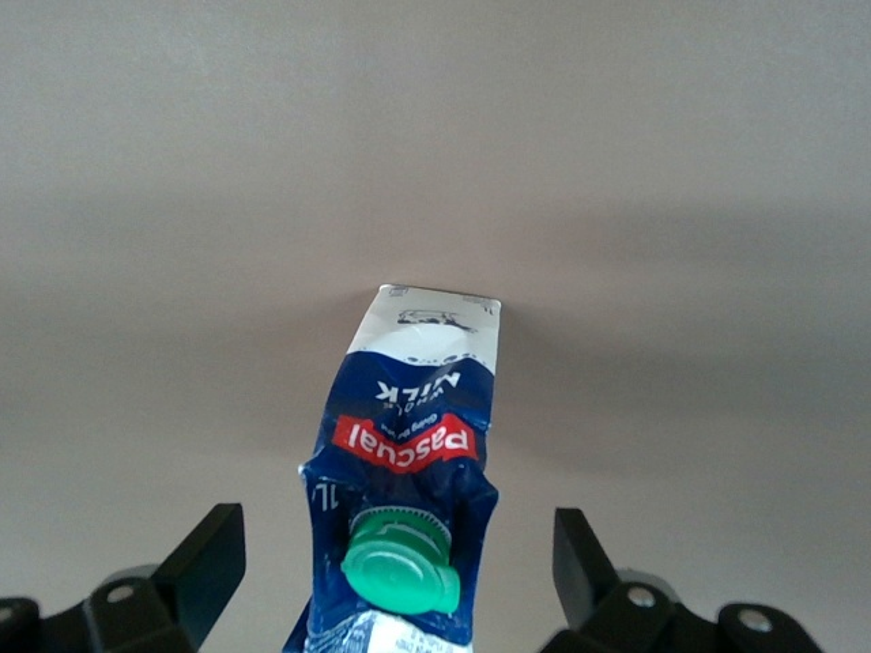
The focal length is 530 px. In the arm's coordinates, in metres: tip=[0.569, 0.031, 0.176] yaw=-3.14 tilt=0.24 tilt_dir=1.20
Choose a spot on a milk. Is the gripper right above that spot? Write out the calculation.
Milk: at (408, 449)
Going straight down, the gripper lands at: (404, 520)
Gap right in the picture ~ -0.001 m
Gap up in the picture ~ 0.014 m
Picture right, in the arm's axes = (cos(yaw), sin(yaw)) = (cos(-3.14), sin(-3.14)) = (-1.000, -0.002)
Picture up, in the arm's axes = (-sin(yaw), cos(yaw)) = (0.002, -1.000)
Move = gap right * picture right + gap up * picture up = -0.001 * (-1.000, -0.002) + 0.014 * (0.002, -1.000) = (0.001, -0.014) m
Goal = tip + move = (0.569, 0.031) + (0.001, -0.014) = (0.570, 0.017) m
Length of the move = sqrt(0.001**2 + (-0.014)**2) = 0.014 m
Lined up (within 0.02 m)? 0.014 < 0.02, so yes
